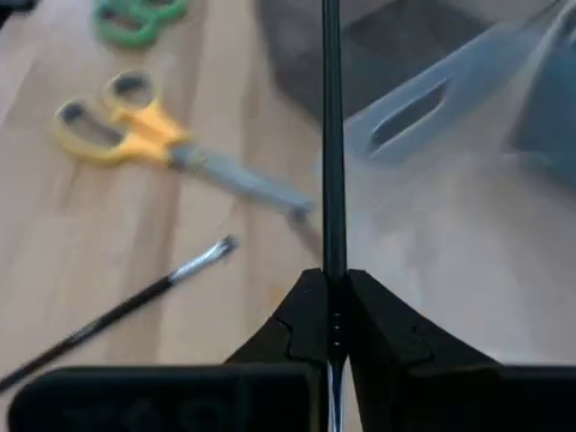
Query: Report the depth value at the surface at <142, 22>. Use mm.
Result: approx. 331 mm
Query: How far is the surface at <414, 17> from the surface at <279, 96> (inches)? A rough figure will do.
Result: approx. 6 in
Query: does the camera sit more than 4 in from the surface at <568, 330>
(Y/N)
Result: Y
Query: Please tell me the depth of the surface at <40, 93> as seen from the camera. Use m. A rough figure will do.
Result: approx. 0.30 m
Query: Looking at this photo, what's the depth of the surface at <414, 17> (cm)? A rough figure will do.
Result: approx. 33 cm
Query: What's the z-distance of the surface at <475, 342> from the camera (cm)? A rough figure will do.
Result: approx. 19 cm
